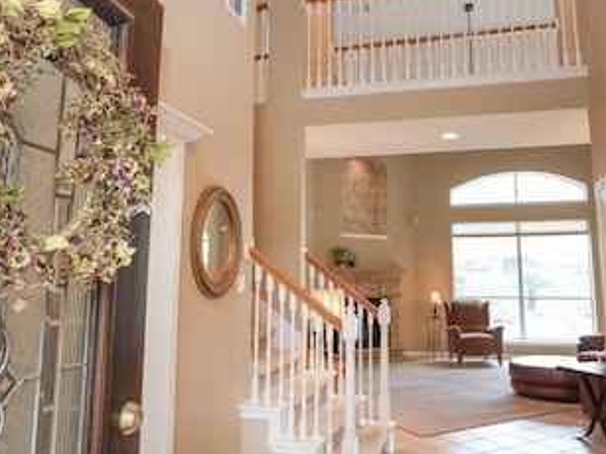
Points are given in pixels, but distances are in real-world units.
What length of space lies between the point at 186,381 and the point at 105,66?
2.27 metres

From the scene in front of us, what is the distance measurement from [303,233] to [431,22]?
3.90 m

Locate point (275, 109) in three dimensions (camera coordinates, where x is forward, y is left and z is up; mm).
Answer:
(5582, 269, 1203)

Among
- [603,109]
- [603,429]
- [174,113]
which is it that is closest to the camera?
[174,113]

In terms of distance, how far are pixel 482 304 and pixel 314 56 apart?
18.6ft

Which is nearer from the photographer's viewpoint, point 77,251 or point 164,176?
point 77,251

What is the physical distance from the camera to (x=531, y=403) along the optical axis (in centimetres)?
654

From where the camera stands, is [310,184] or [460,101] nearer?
[460,101]

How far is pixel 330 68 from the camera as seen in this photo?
5.55 metres

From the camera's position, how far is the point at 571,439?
513 centimetres

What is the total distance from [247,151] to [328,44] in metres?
2.38

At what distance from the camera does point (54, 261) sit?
42.0 inches

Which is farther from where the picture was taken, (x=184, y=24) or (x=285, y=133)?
(x=285, y=133)

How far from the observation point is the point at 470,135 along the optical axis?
5.70 m

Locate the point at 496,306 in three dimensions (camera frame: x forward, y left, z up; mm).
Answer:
(10201, -3549, -1424)

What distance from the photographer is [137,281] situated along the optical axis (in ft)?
4.67

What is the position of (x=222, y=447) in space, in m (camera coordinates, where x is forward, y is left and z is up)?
(3.43, 0.47, -1.28)

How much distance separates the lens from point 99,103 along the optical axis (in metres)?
1.13

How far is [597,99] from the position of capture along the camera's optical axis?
14.2 feet

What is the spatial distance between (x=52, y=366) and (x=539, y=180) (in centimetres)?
1021

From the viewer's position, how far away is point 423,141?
19.5ft

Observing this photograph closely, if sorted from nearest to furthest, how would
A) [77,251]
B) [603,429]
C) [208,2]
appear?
[77,251] < [208,2] < [603,429]

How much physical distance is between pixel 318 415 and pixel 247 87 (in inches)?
90.4
